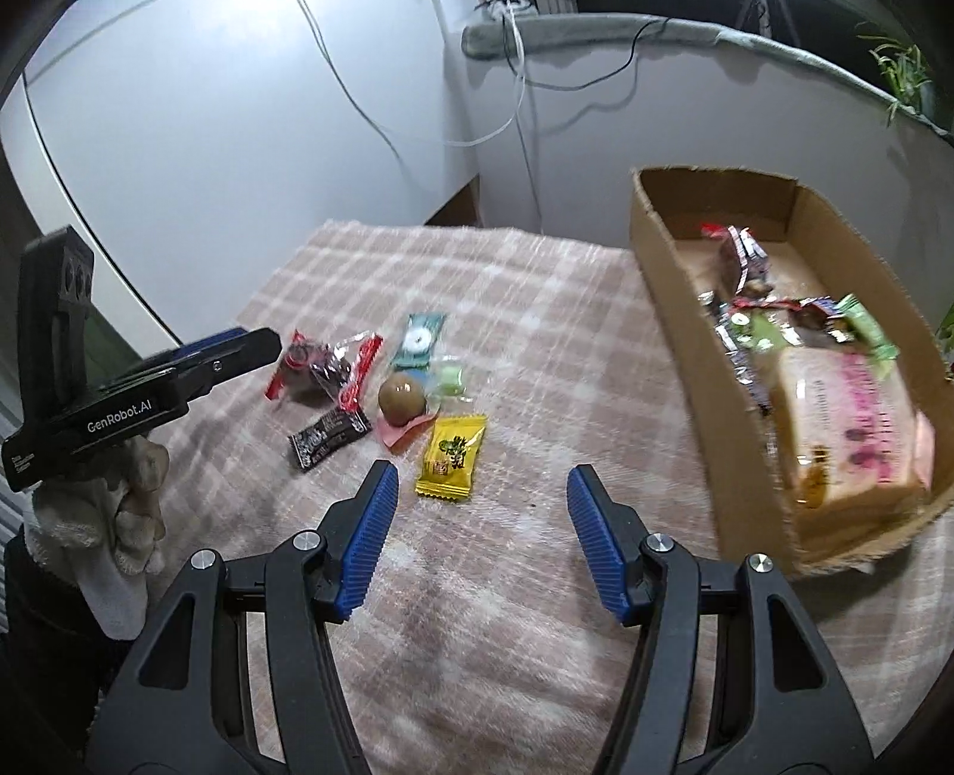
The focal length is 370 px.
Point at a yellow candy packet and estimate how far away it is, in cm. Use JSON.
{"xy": [455, 440], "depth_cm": 18.1}
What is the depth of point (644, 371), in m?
0.190
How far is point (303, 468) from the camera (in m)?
0.196
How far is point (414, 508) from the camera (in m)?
0.171
